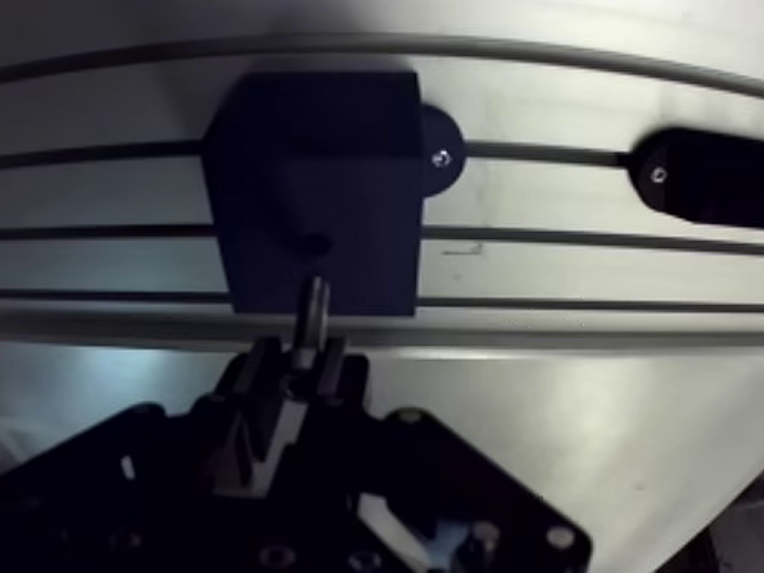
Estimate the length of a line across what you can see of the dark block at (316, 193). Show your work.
Physical size ≈ 7.6 cm
Opposite edges: (208, 193), (430, 193)
Size in the image = 430 − 208 = 222 px
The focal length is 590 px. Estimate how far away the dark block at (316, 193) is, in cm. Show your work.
Depth = focal length × physical size ÷ size in the image = 590 × 7.6 ÷ 222 = 20.2 cm
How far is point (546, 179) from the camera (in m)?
0.270
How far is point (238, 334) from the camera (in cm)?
33.8
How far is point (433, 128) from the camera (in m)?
0.243
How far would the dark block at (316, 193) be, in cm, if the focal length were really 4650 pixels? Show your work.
Depth = focal length × physical size ÷ size in the image = 4650 × 7.6 ÷ 222 = 159.2 cm
